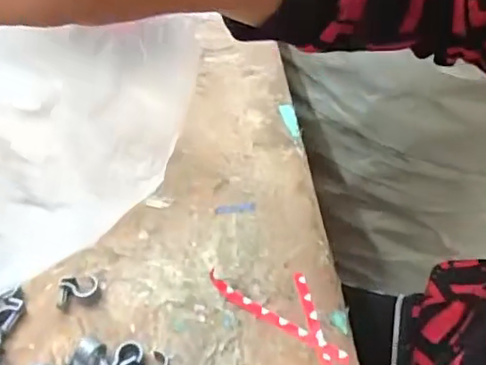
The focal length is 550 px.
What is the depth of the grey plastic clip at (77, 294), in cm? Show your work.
Edge pixels: (58, 292), (102, 292)
Physical size ≈ 2.7 cm
Apparent size = 102 − 58 = 44 px
Depth = focal length × physical size ÷ apparent size = 550 × 2.7 ÷ 44 = 33.8 cm
